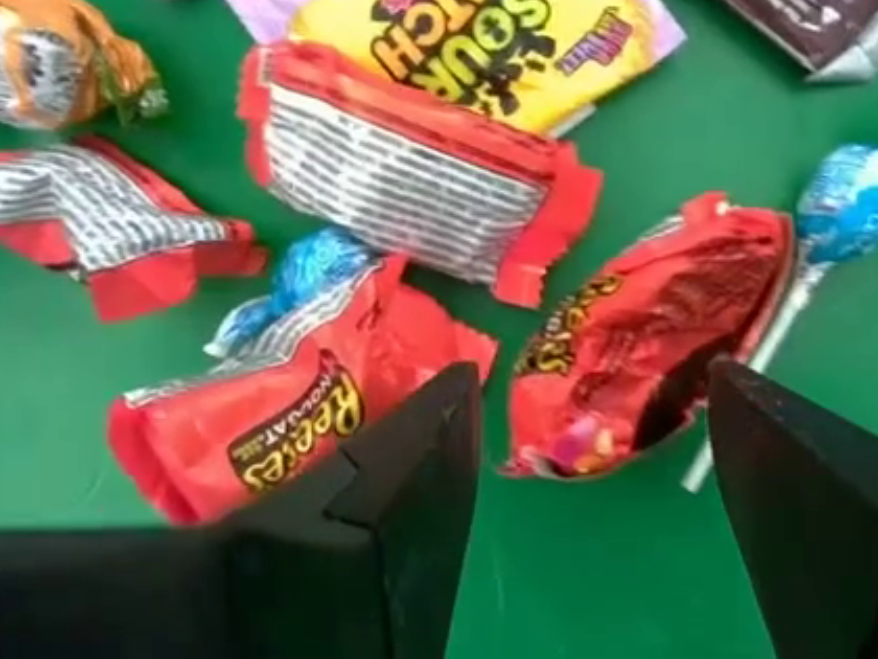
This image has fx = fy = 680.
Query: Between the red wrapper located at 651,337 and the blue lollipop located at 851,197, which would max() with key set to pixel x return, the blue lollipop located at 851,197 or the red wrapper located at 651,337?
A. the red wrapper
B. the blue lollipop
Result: B.
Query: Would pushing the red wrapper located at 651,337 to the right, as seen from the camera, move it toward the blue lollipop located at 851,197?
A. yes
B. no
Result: A.
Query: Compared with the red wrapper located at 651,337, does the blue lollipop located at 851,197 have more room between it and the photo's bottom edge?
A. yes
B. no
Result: A.
